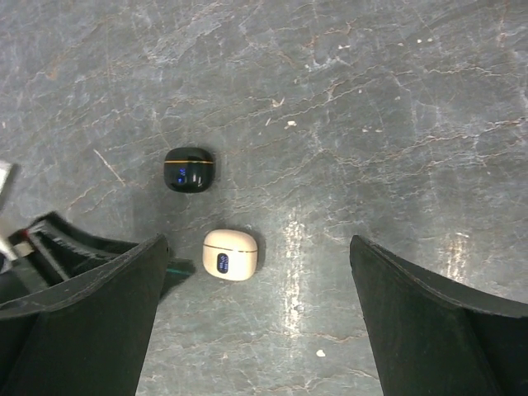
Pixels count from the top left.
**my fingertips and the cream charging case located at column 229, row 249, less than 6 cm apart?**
No

